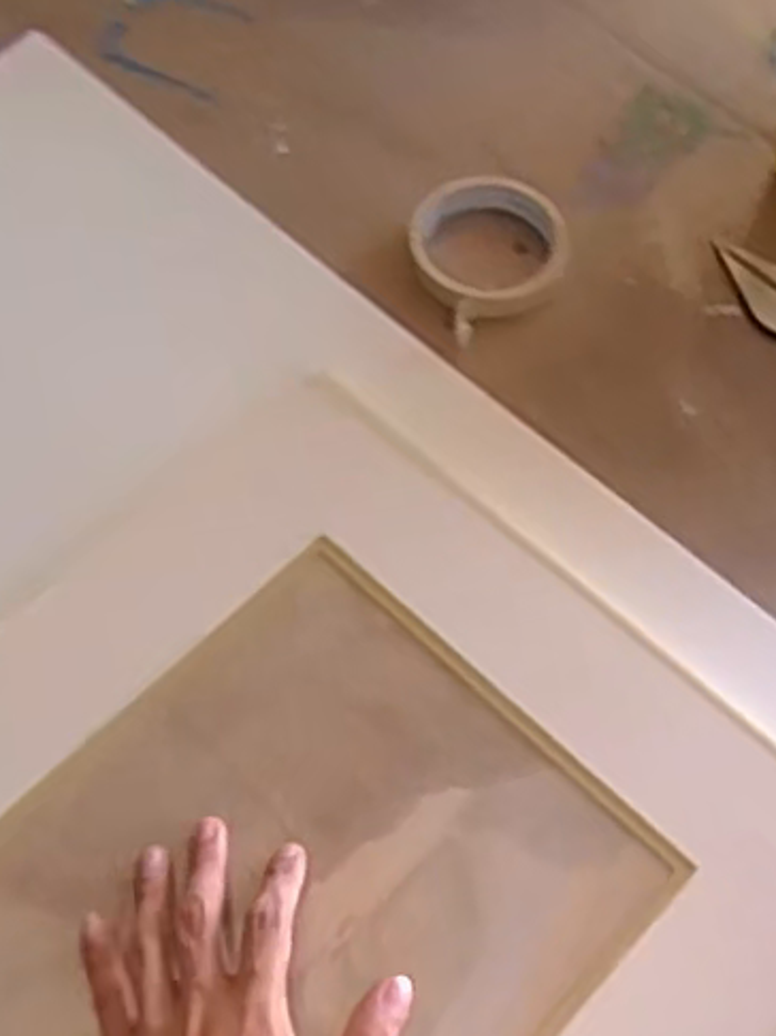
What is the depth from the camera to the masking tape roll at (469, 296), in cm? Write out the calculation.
Opposite edges: (423, 283), (558, 207)
Actual size across the view ≈ 9.2 cm
Apparent size = √((558 − 423)² + (283 − 207)²) = 155 px
Focal length ≈ 1210 px
Distance = focal length × actual size / apparent size = 1210 × 9.2 / 155 = 71.8 cm
